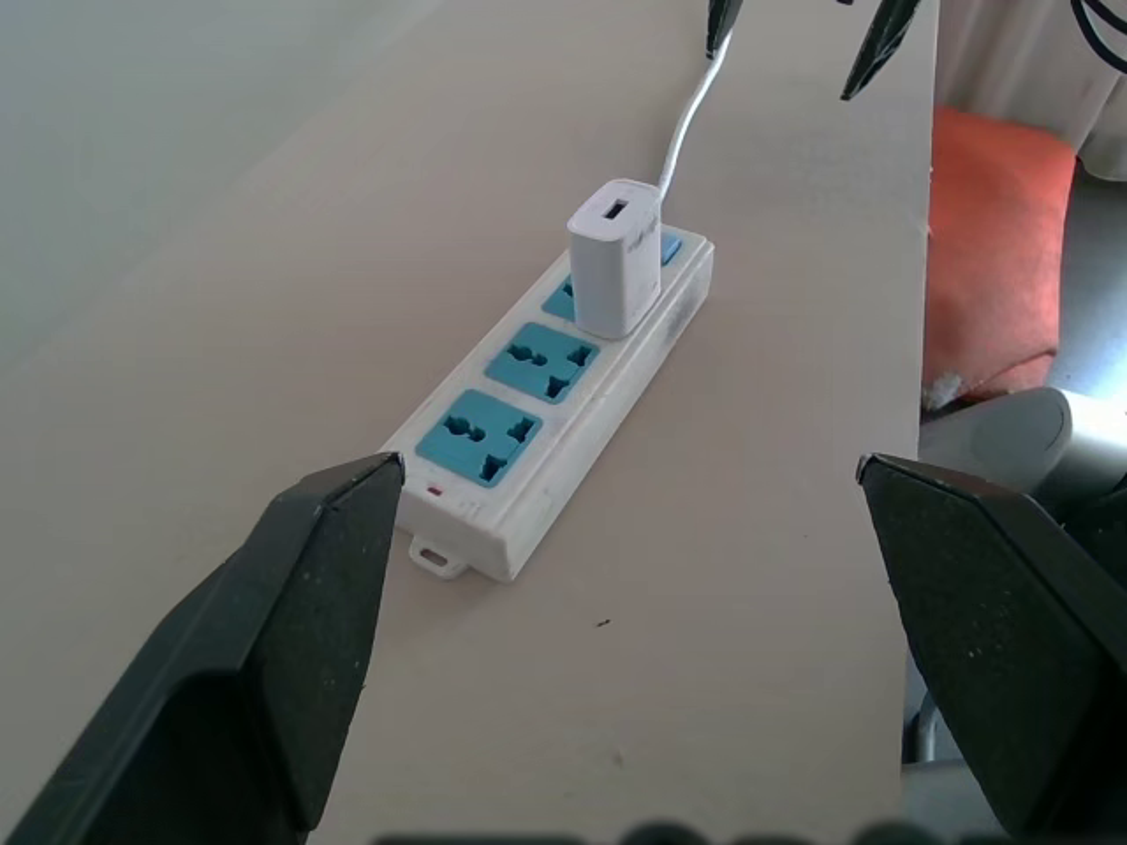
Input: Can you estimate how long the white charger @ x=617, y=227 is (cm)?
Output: Maybe 5.9 cm.
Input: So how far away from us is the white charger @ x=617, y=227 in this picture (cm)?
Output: Looks like 24.2 cm.
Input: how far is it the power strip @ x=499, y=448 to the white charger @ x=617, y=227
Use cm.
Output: Just about 8.8 cm.
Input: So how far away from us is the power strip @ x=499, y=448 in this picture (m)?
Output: 0.247 m, roughly.
